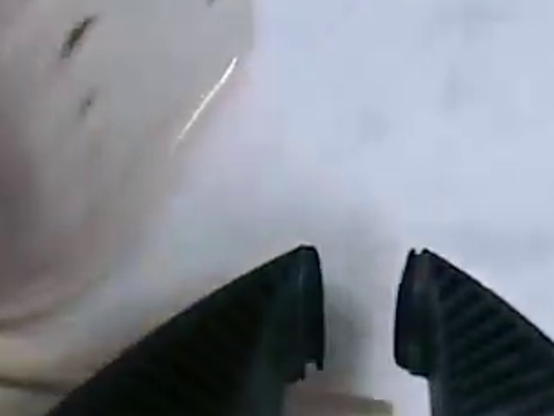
**Question:** I'd like the distance from the camera to the spot at pixel x=247, y=171. Answer in meters. A rough figure will do. Format: JSON
**Answer:** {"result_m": 0.14}

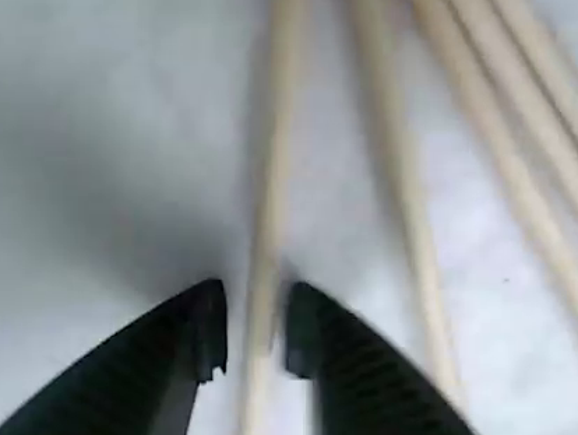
**Question:** I'd like the distance from the camera to the single chopstick at x=282, y=144. Answer in meters. A rough figure will do. Format: JSON
**Answer:** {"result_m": 0.13}

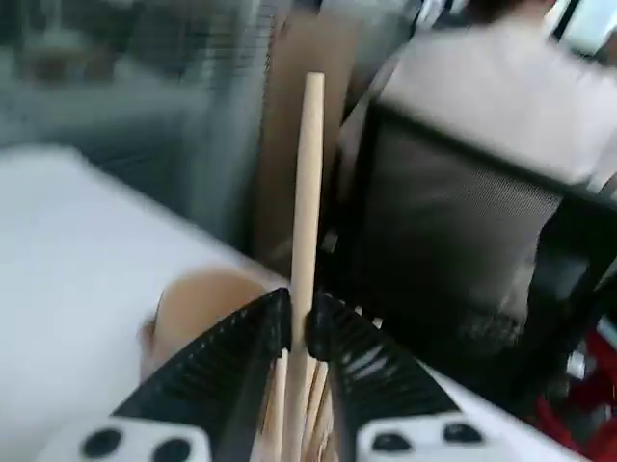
**Question:** I'd like the distance from the camera to the spot at pixel x=228, y=107. Answer in meters. A rough figure will do. Format: JSON
**Answer:** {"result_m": 1.09}

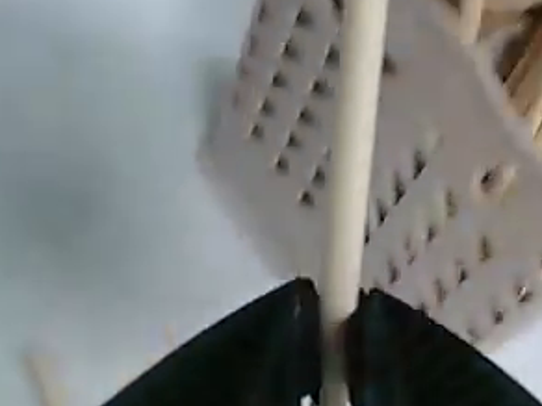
**Question:** I'd like the distance from the camera to the basket at x=411, y=177. Answer in meters. A rough figure will do. Format: JSON
**Answer:** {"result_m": 0.25}

